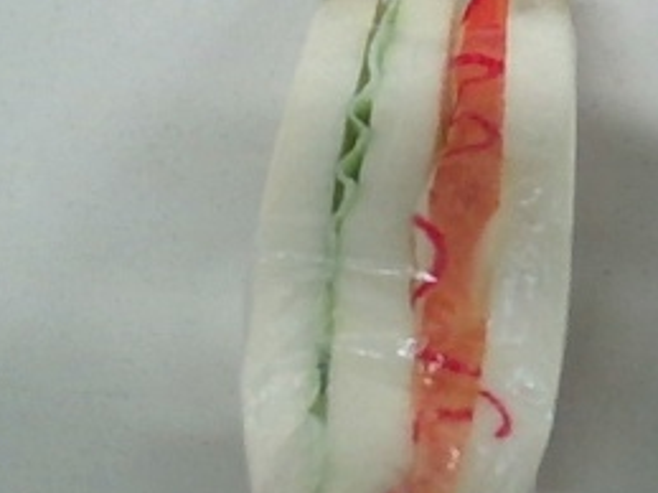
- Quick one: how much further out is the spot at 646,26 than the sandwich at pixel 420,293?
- 5.4 centimetres
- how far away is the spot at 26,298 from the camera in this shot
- 24.2 centimetres
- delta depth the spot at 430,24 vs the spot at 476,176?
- 2.6 centimetres
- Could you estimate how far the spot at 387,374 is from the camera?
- 14.3 centimetres
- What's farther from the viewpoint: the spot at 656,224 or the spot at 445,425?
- the spot at 656,224
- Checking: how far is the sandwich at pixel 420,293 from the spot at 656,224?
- 8.9 centimetres
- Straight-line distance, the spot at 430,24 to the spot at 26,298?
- 12.0 centimetres
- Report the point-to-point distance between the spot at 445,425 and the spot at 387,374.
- 1.1 centimetres
